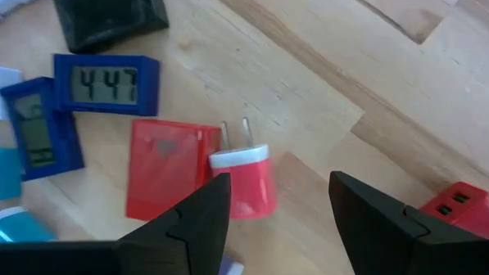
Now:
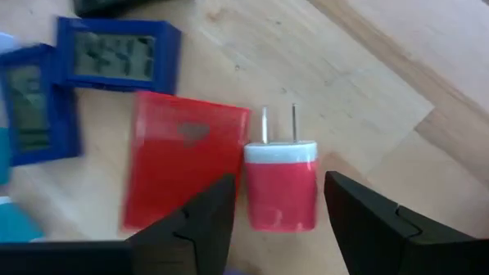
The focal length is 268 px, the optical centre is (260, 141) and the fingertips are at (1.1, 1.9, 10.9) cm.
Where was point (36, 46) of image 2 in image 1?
[37, 79]
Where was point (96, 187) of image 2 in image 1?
[98, 194]
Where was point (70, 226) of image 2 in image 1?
[77, 228]
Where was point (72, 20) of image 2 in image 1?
[66, 56]
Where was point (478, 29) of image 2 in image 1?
[394, 50]
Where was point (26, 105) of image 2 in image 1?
[31, 128]
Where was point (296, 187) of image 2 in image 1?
[254, 181]
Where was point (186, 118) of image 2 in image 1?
[165, 137]
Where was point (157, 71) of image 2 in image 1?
[141, 96]
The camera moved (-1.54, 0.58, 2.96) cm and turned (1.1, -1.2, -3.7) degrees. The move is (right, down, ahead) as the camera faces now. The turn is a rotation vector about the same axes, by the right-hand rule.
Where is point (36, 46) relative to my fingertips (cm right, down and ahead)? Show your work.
Same point in image 1: (37, 79)
Lens distortion: small
Without the rotation = (37, 79) rotated by (-1.1, 1.2, 3.7) degrees = (52, 72)
Shift in y = 72 - 46 = 26 px
Pixels from centre = 72 - 141 = -69 px
Depth = (focal length · move down - pixels from centre · move ahead) / shift = (268 · 0.58 - (-69) · 2.96) / 26 = (155.44 - (-204.24)) / 26 = 359.68 / 26 = 13.8 cm
Right of the camera ≈ -11.7 cm
Down from the camera ≈ -5.0 cm
Offset = (right, down, depth) - fingertips = (-11.7, -5.0, 13.8) - (1.1, 1.9, 10.9) = (-12.8, -6.9, 2.9) cm
Would closing now pinch that exact spot? no
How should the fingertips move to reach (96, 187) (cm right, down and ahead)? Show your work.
Same point in image 1: (98, 194)
Lens distortion: small
Without the rotation = (98, 194) rotated by (-1.1, 1.2, 3.7) degrees = (102, 188)
Shift in x = 102 - 96 = 6 px, too small to triangulate
Depth by eye ≈ 15.3 cm
Right of the camera = (x - centre x) · depth / focal length = (96 - 260) · 15.3 / 268 = -9.4 cm
Down from the camera = (y - centre y) · depth / focal length = (187 - 141) · 15.3 / 268 = 2.6 cm
Offset = (right, down, depth) - fingertips = (-9.4, 2.6, 15.3) - (1.1, 1.9, 10.9) = (-10.5, 0.7, 4.4) cm
Would closing now pinch that exact spot? no
